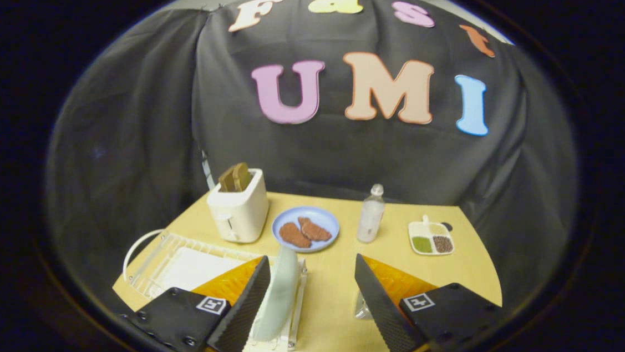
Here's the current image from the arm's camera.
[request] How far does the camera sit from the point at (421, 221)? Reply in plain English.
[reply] It's 532 mm away.
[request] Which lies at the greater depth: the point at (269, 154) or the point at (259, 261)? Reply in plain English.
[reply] The point at (269, 154) lies farther out.
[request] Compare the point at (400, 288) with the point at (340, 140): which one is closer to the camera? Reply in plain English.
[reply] The point at (400, 288) is closer.
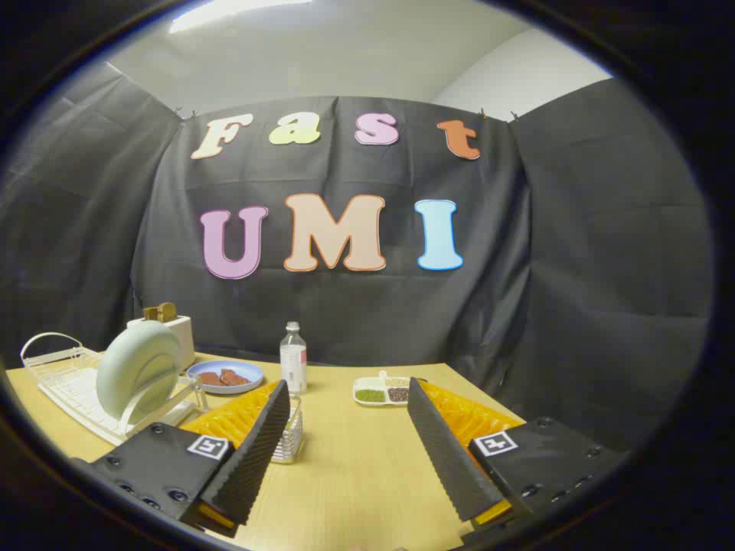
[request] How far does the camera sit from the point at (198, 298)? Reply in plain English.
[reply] It's 806 mm away.
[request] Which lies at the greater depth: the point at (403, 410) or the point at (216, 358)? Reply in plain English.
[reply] The point at (216, 358) lies farther out.
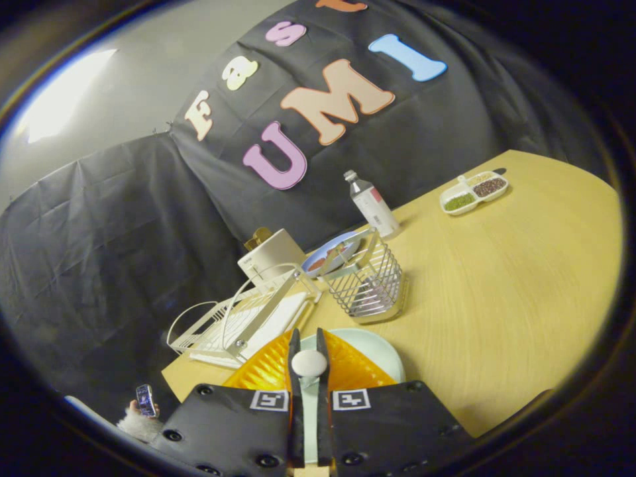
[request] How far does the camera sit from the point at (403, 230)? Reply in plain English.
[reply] It's 487 mm away.
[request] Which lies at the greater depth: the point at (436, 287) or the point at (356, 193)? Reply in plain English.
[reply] The point at (356, 193) lies farther out.
